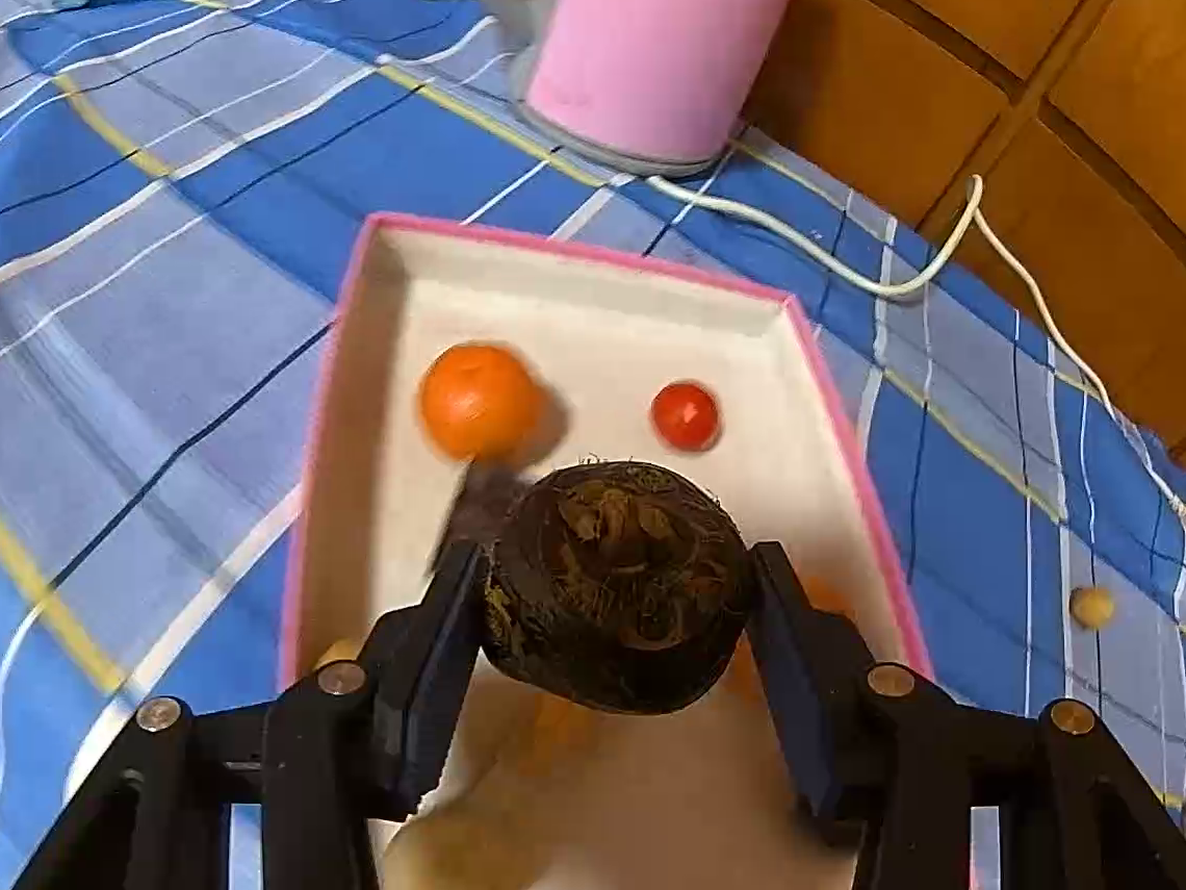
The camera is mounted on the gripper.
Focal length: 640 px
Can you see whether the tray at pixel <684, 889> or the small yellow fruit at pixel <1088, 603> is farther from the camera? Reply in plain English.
For the tray at pixel <684, 889> versus the small yellow fruit at pixel <1088, 603>, the deeper object is the small yellow fruit.

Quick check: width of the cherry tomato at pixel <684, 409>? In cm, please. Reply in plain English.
The breadth of the cherry tomato at pixel <684, 409> is about 2.4 cm.

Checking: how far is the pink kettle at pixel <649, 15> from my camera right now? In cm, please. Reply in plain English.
The depth of the pink kettle at pixel <649, 15> is 28.5 cm.

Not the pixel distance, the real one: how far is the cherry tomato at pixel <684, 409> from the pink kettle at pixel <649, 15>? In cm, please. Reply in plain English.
The distance from the cherry tomato at pixel <684, 409> to the pink kettle at pixel <649, 15> is 20.6 cm.

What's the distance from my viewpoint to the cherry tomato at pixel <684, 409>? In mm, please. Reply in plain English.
The cherry tomato at pixel <684, 409> lies at roughly 224 mm from the camera.

